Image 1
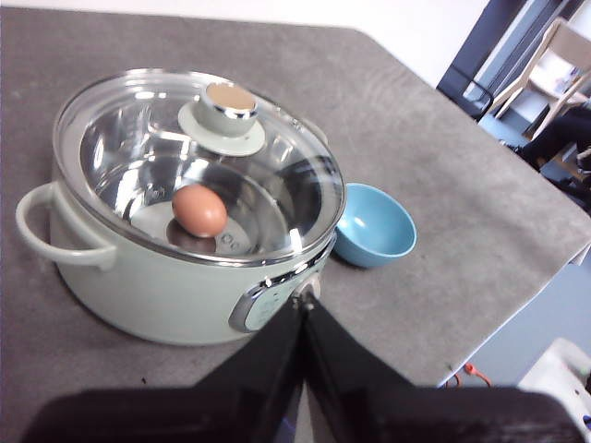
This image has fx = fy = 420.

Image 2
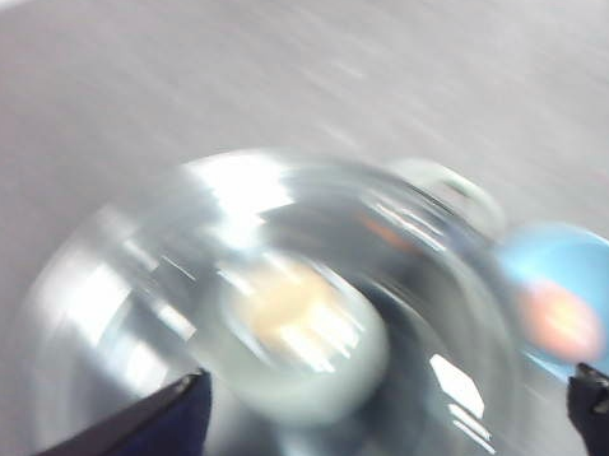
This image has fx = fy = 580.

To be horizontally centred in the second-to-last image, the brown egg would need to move right.
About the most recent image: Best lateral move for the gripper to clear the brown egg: left.
